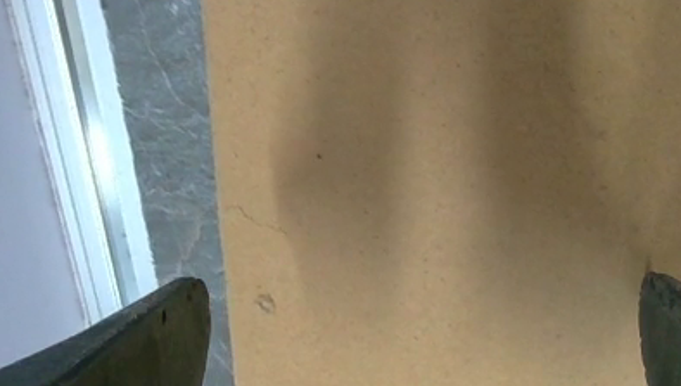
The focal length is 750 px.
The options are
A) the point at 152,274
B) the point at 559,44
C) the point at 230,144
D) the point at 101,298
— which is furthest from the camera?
the point at 101,298

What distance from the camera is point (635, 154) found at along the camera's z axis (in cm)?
13.9

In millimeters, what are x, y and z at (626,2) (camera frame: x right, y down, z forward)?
(51, -34, 129)

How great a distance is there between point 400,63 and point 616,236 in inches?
2.24

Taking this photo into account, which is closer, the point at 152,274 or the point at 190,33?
the point at 190,33

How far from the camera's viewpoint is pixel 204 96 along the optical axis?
181 mm

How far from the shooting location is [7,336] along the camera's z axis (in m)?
0.28

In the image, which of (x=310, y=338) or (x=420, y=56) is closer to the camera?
(x=420, y=56)

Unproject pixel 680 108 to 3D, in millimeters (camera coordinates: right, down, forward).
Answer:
(63, -16, 132)

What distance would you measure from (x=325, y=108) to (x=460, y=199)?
0.04 metres

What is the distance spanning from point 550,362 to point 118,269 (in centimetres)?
15.4

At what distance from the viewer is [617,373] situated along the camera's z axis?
0.522 feet

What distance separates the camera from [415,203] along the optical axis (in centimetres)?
16.6

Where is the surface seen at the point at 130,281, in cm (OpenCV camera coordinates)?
(-6.8, 2.9, 25.7)

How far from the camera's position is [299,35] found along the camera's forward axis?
0.16 meters

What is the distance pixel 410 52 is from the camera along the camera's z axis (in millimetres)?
152

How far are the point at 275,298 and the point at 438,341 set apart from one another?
0.04 metres

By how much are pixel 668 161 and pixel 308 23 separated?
0.08 m

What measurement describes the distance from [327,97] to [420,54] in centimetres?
2.5

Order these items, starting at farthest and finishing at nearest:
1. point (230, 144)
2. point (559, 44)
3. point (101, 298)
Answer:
1. point (101, 298)
2. point (230, 144)
3. point (559, 44)

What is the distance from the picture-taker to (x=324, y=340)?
193 mm

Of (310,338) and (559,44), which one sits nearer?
(559,44)

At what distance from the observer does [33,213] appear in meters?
0.29
